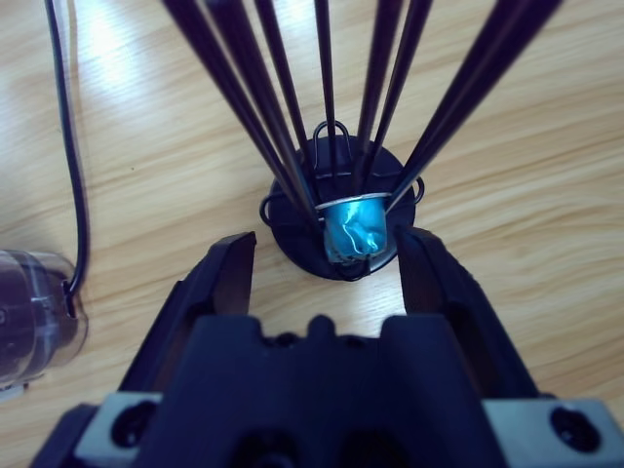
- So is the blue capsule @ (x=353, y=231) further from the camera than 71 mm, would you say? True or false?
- True.
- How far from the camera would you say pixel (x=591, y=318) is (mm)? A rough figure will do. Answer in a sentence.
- Along the camera's viewing axis, pixel (x=591, y=318) is 208 mm out.
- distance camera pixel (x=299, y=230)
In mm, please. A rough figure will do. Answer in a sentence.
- Along the camera's viewing axis, pixel (x=299, y=230) is 214 mm out.
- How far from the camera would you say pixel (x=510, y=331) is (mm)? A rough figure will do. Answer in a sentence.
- Relative to the camera, pixel (x=510, y=331) sits at a depth of 210 mm.
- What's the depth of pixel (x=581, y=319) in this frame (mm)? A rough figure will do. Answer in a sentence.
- Pixel (x=581, y=319) appears at a camera distance of 208 mm.
